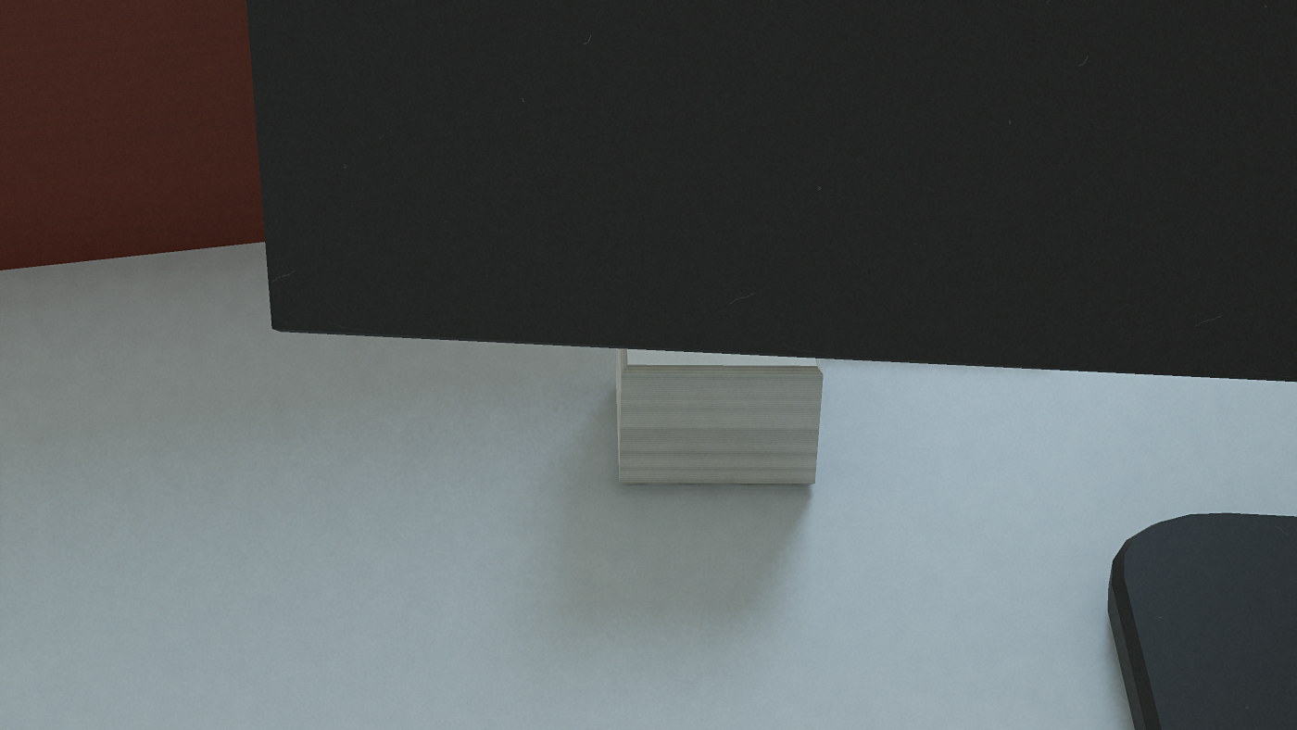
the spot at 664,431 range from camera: 0.42 metres
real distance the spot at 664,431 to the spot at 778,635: 0.06 metres
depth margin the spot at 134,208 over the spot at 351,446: 0.07 metres
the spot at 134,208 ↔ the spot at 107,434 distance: 0.09 metres
